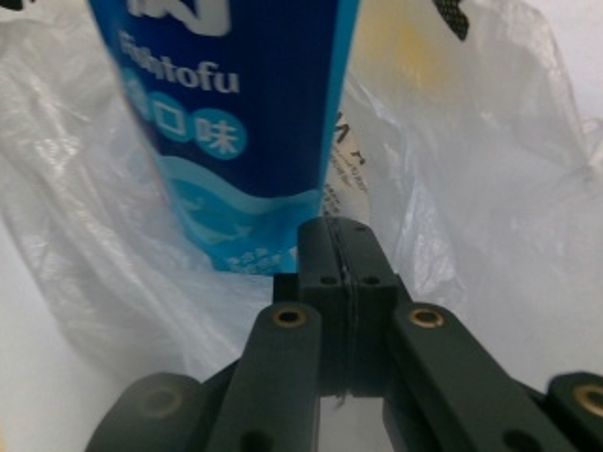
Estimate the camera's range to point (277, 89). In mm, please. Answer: 89 mm
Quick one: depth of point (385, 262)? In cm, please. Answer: 8.9 cm
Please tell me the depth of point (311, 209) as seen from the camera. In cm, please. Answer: 11.8 cm
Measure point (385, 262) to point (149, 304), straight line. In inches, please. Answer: 5.1 in
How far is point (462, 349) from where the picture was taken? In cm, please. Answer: 6.1 cm
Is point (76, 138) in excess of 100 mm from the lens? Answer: yes
